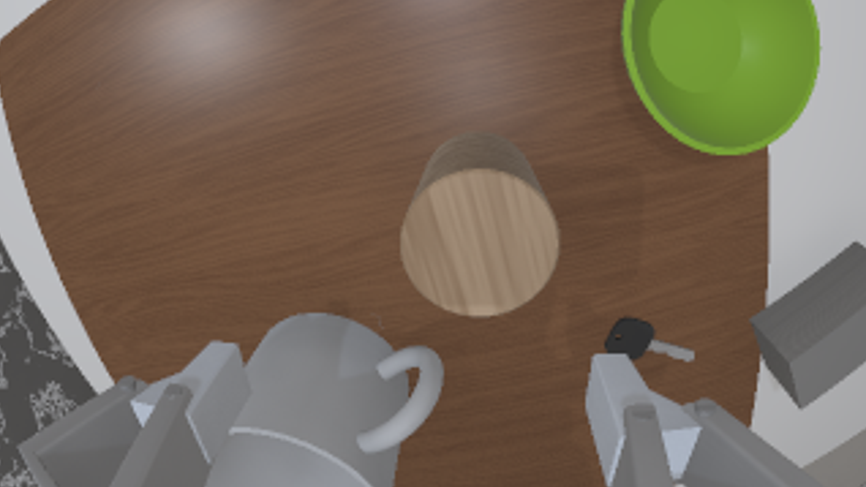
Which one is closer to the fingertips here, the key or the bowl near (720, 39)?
The key is closer.
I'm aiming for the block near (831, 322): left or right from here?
Should be right.
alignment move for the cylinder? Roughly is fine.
You'd go 18 mm right and 28 mm up.
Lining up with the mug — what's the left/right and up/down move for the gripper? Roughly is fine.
Move 43 mm left and 52 mm down.
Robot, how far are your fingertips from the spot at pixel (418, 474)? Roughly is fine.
203 mm away.
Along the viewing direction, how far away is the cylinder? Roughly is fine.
The depth is 143 mm.
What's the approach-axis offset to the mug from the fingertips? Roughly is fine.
40 mm along the approach axis.
